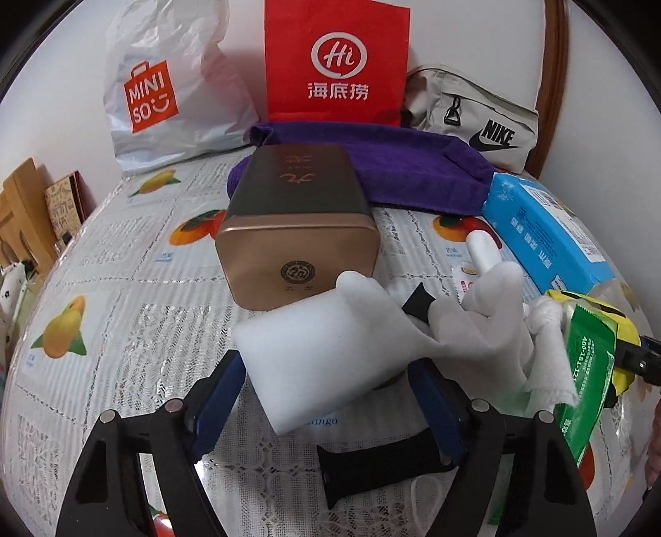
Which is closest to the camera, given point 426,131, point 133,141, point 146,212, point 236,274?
point 236,274

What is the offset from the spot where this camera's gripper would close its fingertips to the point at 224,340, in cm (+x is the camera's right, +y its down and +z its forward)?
(-5.9, -0.3, 0.7)

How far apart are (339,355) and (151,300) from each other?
0.470 feet

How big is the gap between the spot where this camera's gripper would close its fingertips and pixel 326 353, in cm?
3.5

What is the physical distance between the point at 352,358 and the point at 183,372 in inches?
3.79

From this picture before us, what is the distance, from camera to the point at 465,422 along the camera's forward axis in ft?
0.20

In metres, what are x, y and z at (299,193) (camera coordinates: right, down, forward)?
(-0.014, -0.049, 0.127)

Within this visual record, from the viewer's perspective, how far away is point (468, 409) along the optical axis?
2.63 inches

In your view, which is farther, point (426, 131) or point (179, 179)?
point (426, 131)

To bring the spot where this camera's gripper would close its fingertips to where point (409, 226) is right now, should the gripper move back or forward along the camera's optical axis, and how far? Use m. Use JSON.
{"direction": "forward", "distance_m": 0.088}

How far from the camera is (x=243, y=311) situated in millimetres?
152

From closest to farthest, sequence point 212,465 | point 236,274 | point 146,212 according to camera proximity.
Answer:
point 212,465, point 236,274, point 146,212

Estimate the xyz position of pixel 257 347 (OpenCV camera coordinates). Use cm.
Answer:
(-2.9, 2.5, 10.2)

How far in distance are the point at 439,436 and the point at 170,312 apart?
0.17 metres

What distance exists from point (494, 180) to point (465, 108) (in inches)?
10.13

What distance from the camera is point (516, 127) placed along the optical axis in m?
0.34

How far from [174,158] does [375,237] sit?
0.36 m

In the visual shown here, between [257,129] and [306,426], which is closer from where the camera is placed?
[306,426]

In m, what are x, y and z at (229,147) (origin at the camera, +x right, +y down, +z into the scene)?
(-0.150, -0.216, 0.328)

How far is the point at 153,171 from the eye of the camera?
0.31 m

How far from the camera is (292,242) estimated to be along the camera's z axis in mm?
117

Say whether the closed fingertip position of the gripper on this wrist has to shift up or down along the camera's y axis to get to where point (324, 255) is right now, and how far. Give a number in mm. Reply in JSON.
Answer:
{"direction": "up", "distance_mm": 50}

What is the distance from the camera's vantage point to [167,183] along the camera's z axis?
0.27m

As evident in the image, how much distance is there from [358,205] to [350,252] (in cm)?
2.4

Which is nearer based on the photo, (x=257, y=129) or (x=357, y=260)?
(x=357, y=260)

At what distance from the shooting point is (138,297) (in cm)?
15.1

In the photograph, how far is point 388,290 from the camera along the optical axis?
169 mm
